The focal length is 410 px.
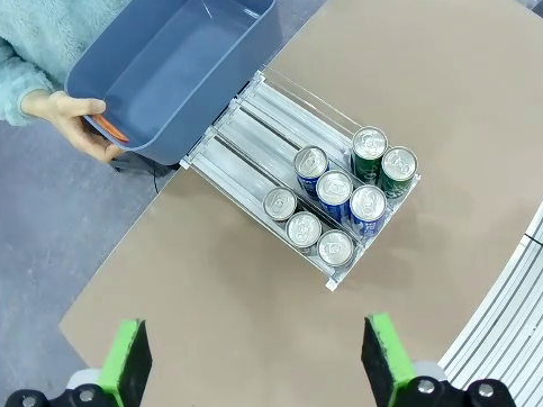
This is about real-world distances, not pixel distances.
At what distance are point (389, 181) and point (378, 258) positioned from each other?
0.529 ft

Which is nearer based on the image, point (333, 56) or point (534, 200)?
point (534, 200)

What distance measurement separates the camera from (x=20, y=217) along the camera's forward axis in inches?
74.05

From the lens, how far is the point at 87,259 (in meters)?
1.748

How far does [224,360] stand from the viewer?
26.48 inches

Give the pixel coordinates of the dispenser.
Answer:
(255, 134)

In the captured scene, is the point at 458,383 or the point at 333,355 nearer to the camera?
the point at 333,355

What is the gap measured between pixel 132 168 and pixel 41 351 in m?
1.019

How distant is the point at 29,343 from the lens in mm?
1685

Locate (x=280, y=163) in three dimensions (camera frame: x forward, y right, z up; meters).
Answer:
(0.736, 0.017, 0.073)

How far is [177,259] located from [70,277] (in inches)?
50.99

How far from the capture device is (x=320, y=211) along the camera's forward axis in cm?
67.7

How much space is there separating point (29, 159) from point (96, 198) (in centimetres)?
56.8

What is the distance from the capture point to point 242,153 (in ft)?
2.481

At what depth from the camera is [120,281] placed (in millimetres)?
746

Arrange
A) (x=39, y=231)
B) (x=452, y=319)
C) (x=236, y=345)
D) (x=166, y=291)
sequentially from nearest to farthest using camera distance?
(x=452, y=319) < (x=236, y=345) < (x=166, y=291) < (x=39, y=231)

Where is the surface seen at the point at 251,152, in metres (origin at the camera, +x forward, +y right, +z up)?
(0.752, -0.038, 0.096)

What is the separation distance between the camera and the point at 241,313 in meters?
0.688
